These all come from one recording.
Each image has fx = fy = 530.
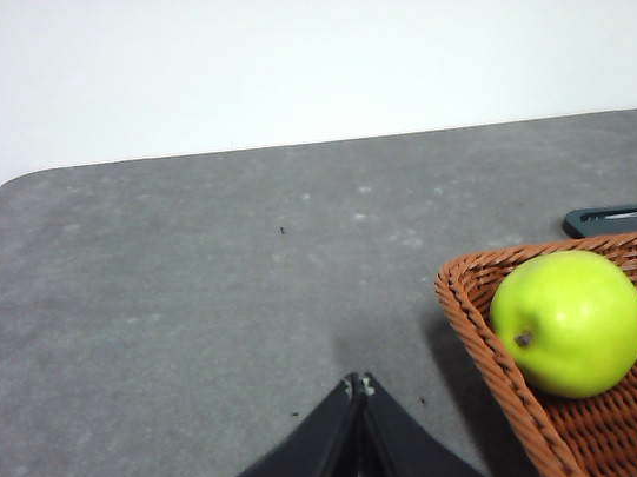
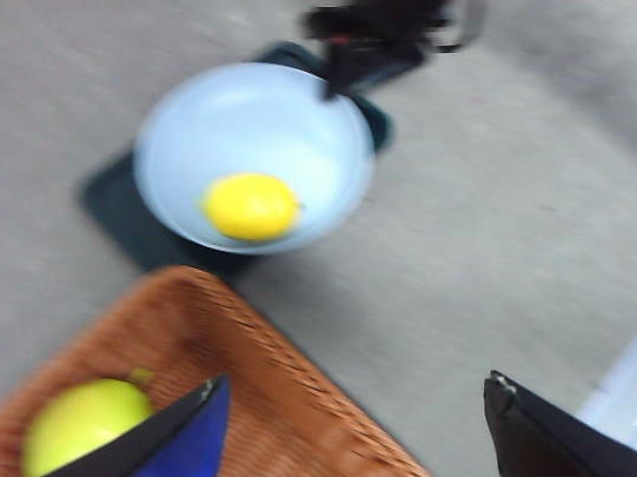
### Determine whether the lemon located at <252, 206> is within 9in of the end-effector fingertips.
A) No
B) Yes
A

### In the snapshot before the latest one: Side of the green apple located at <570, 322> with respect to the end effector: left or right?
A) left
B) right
B

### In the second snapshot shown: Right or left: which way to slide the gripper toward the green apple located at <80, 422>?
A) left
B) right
A

